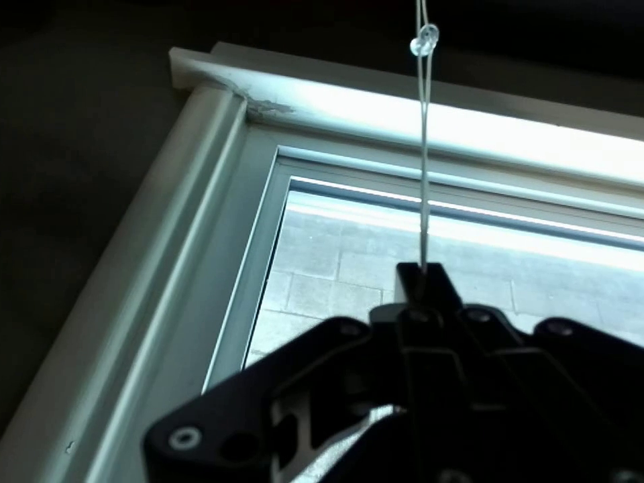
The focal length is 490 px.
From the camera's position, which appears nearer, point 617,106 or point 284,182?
point 284,182

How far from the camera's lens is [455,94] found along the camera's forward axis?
512mm

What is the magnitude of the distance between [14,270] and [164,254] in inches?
4.15

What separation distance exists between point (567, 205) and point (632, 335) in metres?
0.14

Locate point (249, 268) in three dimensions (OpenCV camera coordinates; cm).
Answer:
(-5.8, 2.2, 39.3)

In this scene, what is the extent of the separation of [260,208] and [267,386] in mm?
343

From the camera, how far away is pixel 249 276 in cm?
38.8

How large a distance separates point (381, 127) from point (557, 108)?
0.19m

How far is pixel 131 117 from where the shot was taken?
473 millimetres

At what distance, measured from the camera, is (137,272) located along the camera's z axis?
1.079 ft

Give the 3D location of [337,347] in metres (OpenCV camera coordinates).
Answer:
(0.003, 0.024, 0.113)

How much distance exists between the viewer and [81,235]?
375 mm

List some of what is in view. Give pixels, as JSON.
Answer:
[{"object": "cord", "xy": [424, 135]}]

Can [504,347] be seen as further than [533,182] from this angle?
No

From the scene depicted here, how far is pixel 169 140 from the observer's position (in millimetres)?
443

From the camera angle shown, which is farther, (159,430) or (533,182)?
(533,182)

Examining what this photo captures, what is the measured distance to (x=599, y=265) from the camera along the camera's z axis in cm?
53.1

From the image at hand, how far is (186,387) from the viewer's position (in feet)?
1.03
